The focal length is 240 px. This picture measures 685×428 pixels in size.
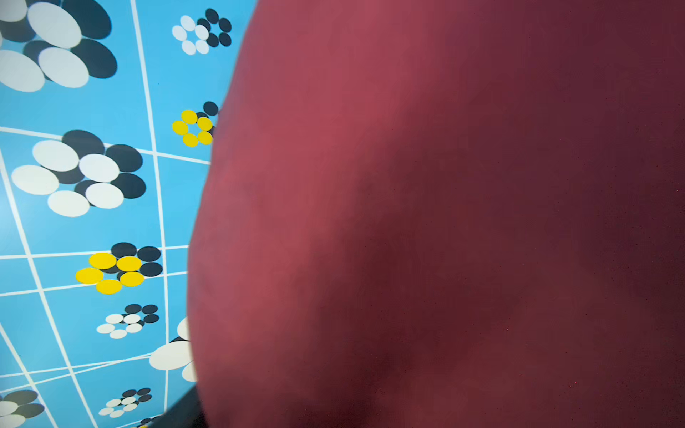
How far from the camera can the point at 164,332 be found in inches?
17.66

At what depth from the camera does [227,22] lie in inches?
11.57

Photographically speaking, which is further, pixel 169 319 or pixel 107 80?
pixel 169 319

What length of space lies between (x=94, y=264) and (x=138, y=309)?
0.345ft

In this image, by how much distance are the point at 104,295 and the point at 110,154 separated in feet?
0.725

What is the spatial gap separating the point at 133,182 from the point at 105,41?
0.154 metres

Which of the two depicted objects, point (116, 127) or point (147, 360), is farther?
point (147, 360)

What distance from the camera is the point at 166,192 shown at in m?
0.346

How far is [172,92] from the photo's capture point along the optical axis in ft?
0.982

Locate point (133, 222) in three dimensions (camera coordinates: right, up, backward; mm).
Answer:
(-326, -20, -345)

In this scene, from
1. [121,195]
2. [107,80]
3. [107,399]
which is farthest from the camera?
[107,399]

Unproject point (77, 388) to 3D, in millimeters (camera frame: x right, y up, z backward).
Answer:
(-496, -297, -423)

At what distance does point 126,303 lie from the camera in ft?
1.287

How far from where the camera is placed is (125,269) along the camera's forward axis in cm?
36.9

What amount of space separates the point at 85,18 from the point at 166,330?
17.84 inches

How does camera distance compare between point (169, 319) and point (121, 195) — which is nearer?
point (121, 195)

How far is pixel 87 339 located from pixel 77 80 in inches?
15.02

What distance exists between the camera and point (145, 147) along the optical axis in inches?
12.29

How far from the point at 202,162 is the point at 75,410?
20.10 inches

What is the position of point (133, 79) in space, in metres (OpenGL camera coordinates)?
(-0.264, 0.141, -0.279)

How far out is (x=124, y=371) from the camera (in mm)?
448

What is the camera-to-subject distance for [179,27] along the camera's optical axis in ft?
0.910

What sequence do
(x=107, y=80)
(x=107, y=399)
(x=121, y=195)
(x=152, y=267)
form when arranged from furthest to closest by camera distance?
(x=107, y=399) > (x=152, y=267) > (x=121, y=195) > (x=107, y=80)
